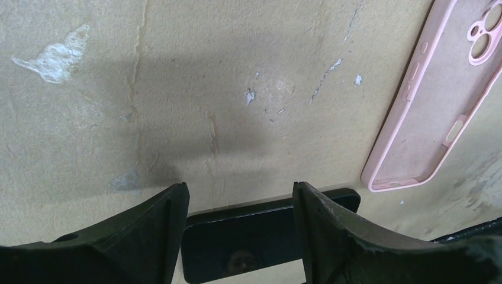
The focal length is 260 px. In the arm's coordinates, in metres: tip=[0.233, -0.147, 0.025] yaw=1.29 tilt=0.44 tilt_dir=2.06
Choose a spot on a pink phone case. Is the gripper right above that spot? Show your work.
Pink phone case: at (450, 78)
Going straight down, the gripper lands at: (233, 169)
Error right in the image: about 0.166 m
Error up in the image: about 0.047 m
Image right, in the arm's axes = (cos(yaw), sin(yaw)) = (cos(1.29), sin(1.29)) = (0.277, 0.961)
Image up, in the arm's axes = (-sin(yaw), cos(yaw)) = (-0.961, 0.277)
Move = error right * image right + error up * image up = 0.166 * (0.277, 0.961) + 0.047 * (-0.961, 0.277) = (0.001, 0.173) m
Goal = tip + move = (0.233, -0.147) + (0.001, 0.173) = (0.234, 0.026) m
Length of the move = sqrt(0.001^2 + 0.173^2) = 0.173 m
Lined up (within 0.02 m)? 0.173 >= 0.02, so no
